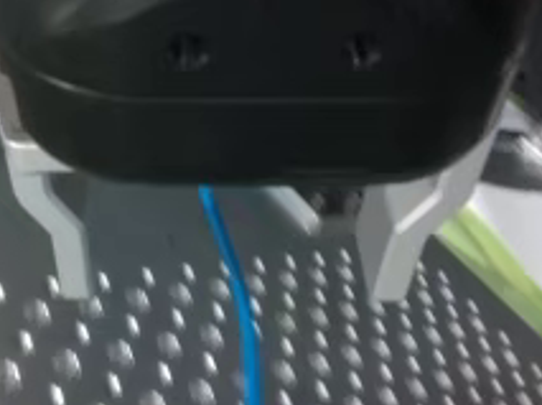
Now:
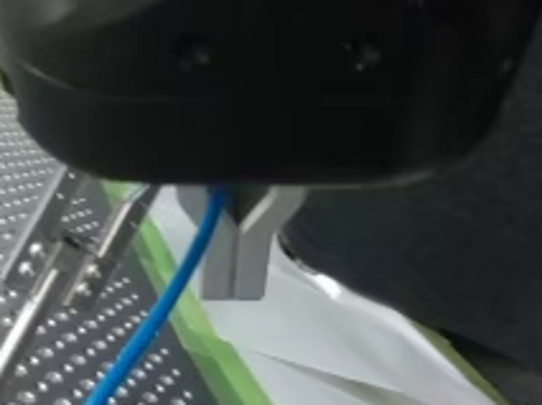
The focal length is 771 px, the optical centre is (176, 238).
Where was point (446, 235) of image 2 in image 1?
out of view
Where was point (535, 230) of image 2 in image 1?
out of view
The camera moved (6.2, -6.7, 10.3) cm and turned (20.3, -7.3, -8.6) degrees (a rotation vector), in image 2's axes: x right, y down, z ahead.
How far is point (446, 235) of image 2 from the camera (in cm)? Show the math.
In image 1: out of view, so can't triangulate
Estimated depth ≈ 84.2 cm
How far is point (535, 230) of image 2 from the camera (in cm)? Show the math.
In image 1: out of view, so can't triangulate
Estimated depth ≈ 79.6 cm
